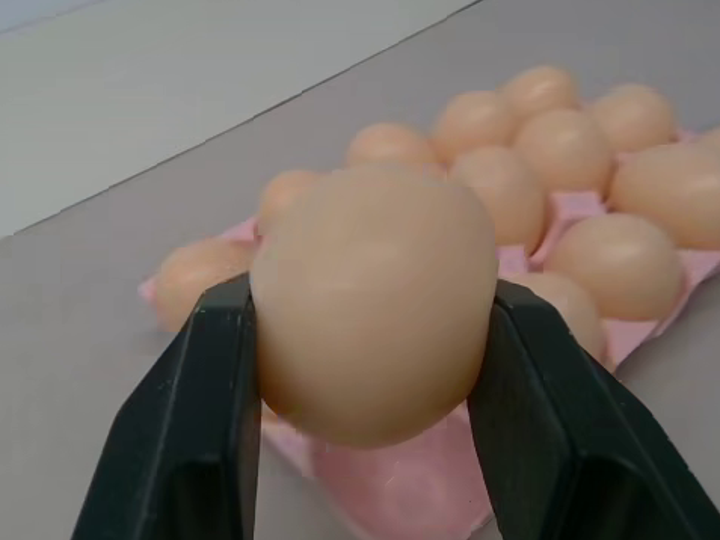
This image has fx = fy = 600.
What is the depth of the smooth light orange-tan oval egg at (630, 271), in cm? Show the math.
Actual size ≈ 3.7 cm
Edge pixels: (573, 224), (672, 306)
Apparent size = √((672 − 573)² + (306 − 224)²) = 129 px
Depth = focal length × actual size ÷ apparent size = 600 × 3.7 ÷ 129 = 17.2 cm
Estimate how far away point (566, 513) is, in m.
0.07
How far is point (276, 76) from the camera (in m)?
0.44
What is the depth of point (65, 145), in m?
0.38
